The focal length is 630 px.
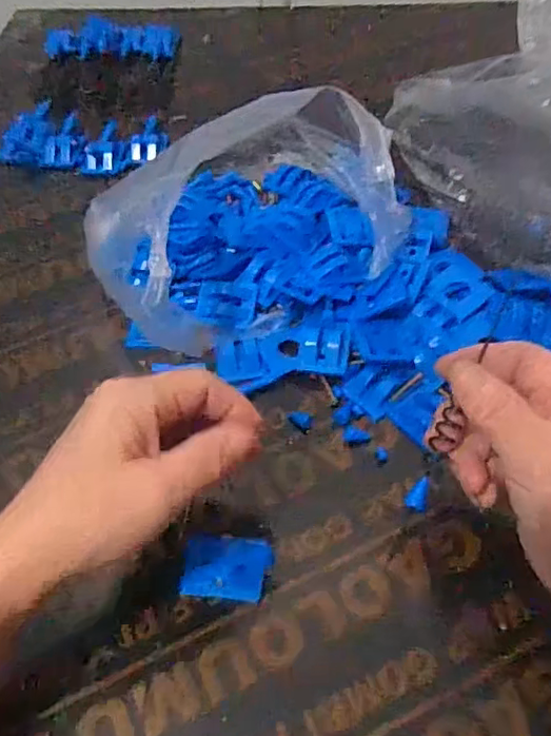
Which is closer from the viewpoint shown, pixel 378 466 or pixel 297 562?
pixel 297 562

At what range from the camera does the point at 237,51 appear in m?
0.685

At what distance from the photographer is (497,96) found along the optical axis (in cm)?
51.7

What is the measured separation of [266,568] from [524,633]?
0.138 m

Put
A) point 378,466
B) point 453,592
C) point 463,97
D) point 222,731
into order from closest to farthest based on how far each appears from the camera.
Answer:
point 222,731 → point 453,592 → point 378,466 → point 463,97

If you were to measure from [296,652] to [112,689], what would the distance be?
96 millimetres

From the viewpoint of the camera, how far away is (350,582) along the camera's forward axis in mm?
348

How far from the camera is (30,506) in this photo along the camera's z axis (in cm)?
25.9

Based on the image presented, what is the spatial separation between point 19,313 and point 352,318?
244 mm

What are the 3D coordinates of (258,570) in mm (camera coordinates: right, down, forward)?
(-9, 112, 350)

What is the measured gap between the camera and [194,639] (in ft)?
1.099

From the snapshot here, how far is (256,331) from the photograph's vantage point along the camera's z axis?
443 millimetres

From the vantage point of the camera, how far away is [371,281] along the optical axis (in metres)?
0.452

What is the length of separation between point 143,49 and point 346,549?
1.924 ft

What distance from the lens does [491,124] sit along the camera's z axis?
52.6 cm

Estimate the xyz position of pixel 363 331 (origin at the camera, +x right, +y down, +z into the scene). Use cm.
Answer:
(6.0, -2.5, 43.5)

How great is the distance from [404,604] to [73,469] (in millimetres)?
191

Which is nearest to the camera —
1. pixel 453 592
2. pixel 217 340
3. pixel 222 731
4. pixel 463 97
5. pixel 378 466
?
pixel 222 731

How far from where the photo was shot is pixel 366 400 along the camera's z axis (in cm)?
41.3

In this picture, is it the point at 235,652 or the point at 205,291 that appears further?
the point at 205,291

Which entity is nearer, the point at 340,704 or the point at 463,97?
the point at 340,704

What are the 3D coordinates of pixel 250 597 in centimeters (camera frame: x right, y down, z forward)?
(-1.4, 12.5, 34.4)

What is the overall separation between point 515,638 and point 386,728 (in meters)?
0.080
